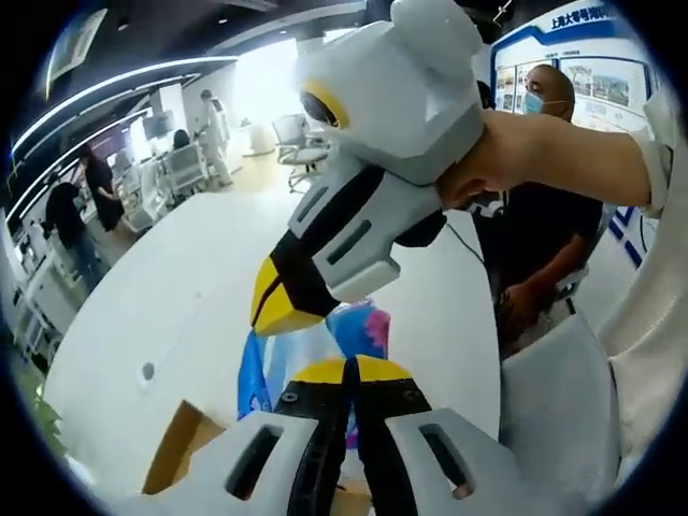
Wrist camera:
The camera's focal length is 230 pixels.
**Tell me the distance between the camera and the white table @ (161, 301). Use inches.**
Approximately 15.5in.

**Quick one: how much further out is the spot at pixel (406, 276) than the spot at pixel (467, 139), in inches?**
The gap is 14.4in.

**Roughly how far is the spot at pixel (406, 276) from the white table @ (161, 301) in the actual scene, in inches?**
It's about 22.5in.

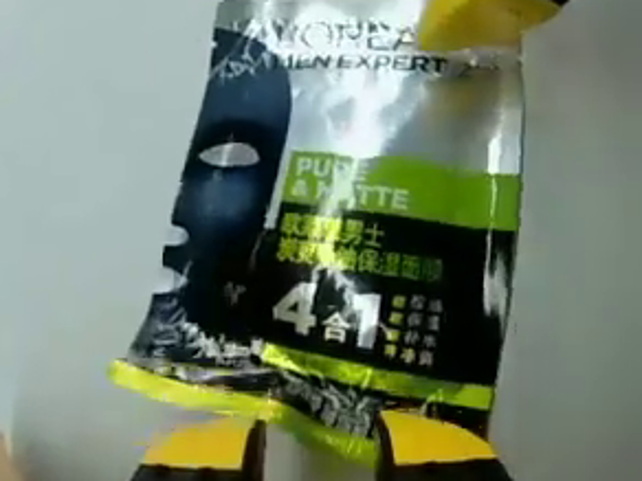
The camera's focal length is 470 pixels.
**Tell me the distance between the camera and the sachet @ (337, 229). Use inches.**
Approximately 5.8in.

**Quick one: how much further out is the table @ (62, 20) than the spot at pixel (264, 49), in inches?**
The gap is 2.0in.

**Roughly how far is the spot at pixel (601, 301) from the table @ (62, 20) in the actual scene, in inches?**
It's about 11.7in.

